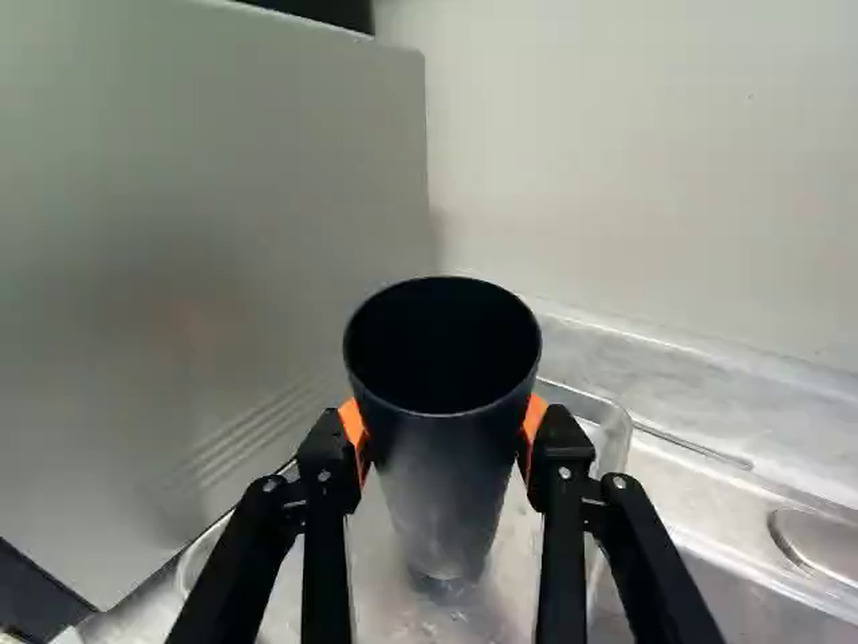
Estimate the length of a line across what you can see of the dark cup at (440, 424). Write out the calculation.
Physical span ≈ 6.1 cm
Endpoints: (358, 404), (516, 444)
Span in pixels = sqrt((516 - 358)^2 + (444 - 404)^2) = 163 px
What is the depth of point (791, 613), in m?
0.204
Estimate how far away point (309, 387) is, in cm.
26.2
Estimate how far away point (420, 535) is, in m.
0.159
